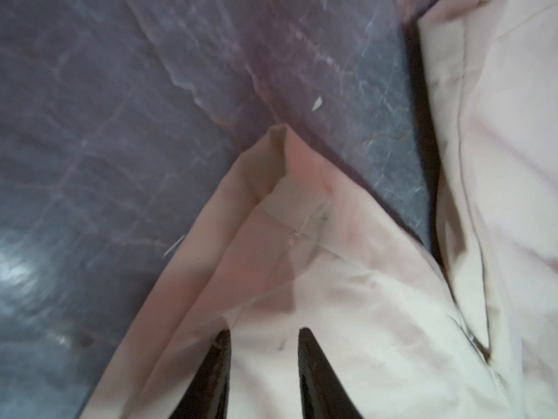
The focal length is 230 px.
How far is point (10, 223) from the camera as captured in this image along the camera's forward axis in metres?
0.06

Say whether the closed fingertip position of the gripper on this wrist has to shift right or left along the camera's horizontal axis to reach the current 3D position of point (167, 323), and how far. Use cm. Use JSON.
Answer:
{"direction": "left", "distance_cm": 3.4}

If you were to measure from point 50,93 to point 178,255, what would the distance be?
0.186ft

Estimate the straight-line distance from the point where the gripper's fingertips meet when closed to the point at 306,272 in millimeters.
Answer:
33

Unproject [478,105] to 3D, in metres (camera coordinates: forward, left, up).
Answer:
(0.144, -0.115, 0.056)

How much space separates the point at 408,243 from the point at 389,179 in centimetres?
3.4

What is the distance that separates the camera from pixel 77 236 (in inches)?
2.67

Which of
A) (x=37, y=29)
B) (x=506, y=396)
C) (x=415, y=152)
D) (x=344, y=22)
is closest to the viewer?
(x=37, y=29)

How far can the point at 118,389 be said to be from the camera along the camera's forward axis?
3.15 inches

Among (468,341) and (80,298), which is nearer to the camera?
(80,298)

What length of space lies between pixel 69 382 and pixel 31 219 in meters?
0.05

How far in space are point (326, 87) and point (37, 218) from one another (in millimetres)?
108

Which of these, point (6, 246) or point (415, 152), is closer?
point (6, 246)

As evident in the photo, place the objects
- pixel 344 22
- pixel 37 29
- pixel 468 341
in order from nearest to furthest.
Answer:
pixel 37 29
pixel 344 22
pixel 468 341

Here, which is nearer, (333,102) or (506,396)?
(333,102)

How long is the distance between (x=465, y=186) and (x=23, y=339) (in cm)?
19.4

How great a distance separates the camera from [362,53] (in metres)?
0.10

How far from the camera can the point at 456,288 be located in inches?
5.87

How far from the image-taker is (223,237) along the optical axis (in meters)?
0.09

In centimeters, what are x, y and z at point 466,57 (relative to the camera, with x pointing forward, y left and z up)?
(11.2, -8.5, 6.4)

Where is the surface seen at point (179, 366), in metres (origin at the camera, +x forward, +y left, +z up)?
(0.086, 0.037, -0.055)

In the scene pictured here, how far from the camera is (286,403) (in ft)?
0.36

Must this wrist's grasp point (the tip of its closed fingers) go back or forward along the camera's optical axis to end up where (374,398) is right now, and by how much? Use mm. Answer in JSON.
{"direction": "forward", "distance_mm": 42}

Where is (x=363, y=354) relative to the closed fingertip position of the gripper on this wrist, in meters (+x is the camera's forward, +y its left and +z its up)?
(0.034, -0.051, -0.021)

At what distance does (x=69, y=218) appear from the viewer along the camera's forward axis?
66 mm

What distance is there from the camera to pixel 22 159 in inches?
2.34

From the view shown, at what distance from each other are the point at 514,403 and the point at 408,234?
181 mm
